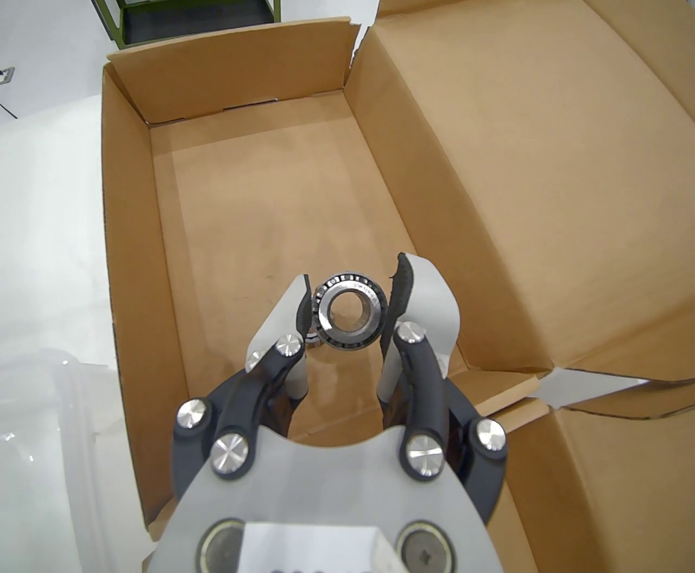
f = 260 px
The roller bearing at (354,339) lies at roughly 11.9 centimeters from the camera.
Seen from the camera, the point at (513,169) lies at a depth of 16.7 centimeters.
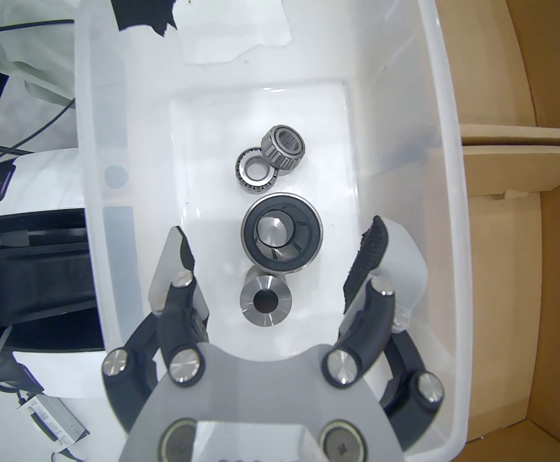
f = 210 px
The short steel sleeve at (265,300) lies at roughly 14.8 centimeters from the camera.
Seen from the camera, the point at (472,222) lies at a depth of 19.9 centimeters.
